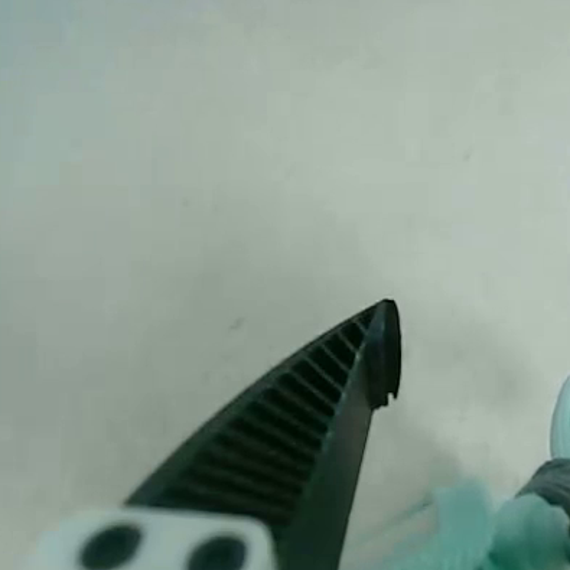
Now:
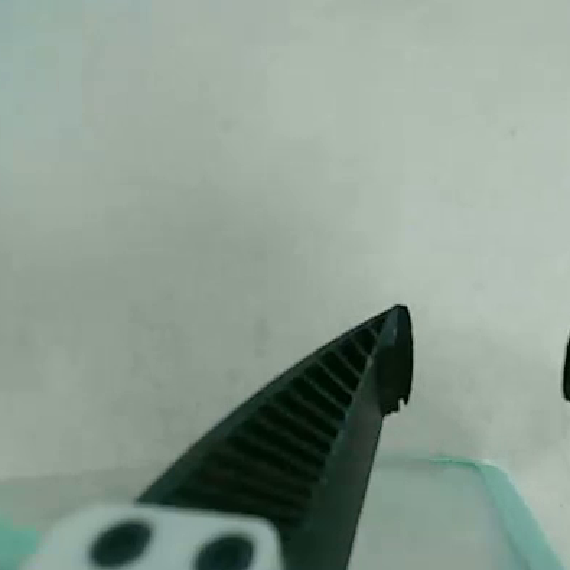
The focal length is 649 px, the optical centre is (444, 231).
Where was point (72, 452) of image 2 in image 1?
[44, 526]
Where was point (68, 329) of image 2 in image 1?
[13, 399]
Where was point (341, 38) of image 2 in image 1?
[239, 21]
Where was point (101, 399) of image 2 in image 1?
[61, 465]
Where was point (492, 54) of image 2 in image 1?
[407, 2]
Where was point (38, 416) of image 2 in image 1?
[2, 495]
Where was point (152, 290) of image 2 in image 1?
[90, 340]
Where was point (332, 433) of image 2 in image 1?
on the gripper
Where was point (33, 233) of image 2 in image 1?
out of view
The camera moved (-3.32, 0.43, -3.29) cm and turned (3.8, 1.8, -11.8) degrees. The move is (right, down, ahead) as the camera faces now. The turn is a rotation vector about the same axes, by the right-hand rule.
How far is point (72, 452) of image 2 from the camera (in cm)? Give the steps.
Same point in image 1: (44, 526)
Lens distortion: small
Corrected for the turn = (44, 526) rotated by (-3.8, -1.8, 11.8) degrees = (-57, 490)
Disparity in x = -57 - 72 = -129 px
Pixels from centre = -57 - 444 = -501 px
Depth = (focal length · move right - pixels from centre · move ahead) / disparity = (649 · (-3.32) - (-501) · (-3.29)) / (-129) = (-2154.68 - 1648.29) / (-129) = -3802.97 / (-129) = 29.5 cm
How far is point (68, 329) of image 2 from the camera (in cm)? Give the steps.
Same point in image 1: (13, 399)
Lens distortion: small
Corrected for the turn = (13, 399) rotated by (-3.8, -1.8, 11.8) degrees = (-55, 352)
Disparity in x = -55 - 68 = -123 px
Pixels from centre = -55 - 444 = -499 px
Depth = (focal length · move right - pixels from centre · move ahead) / disparity = (649 · (-3.32) - (-499) · (-3.29)) / (-123) = (-2154.68 - 1641.71) / (-123) = -3796.39 / (-123) = 30.9 cm
